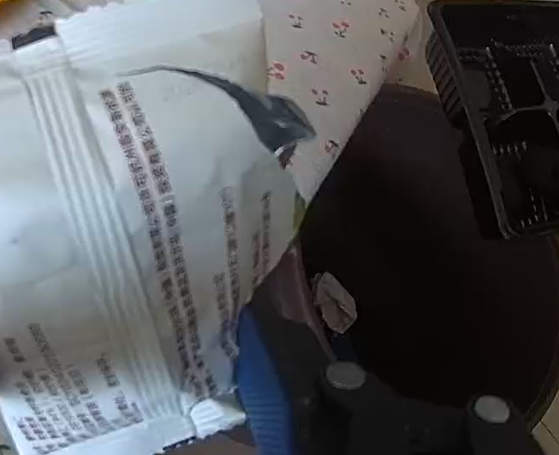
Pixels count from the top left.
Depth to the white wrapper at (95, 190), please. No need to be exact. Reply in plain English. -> Estimated at 8 centimeters.
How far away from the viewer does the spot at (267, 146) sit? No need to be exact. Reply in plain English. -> Its depth is about 9 centimeters.
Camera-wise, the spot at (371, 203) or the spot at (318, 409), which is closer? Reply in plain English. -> The spot at (318, 409) is in front.
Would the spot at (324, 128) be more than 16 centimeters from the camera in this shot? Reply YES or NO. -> YES
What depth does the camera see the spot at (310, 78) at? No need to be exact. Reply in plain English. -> Looks like 29 centimeters.
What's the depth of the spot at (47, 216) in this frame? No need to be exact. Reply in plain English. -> About 8 centimeters from the camera.
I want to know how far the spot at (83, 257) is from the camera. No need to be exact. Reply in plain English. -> Around 8 centimeters.
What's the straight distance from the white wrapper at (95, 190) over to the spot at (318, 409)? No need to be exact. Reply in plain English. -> ~5 centimeters
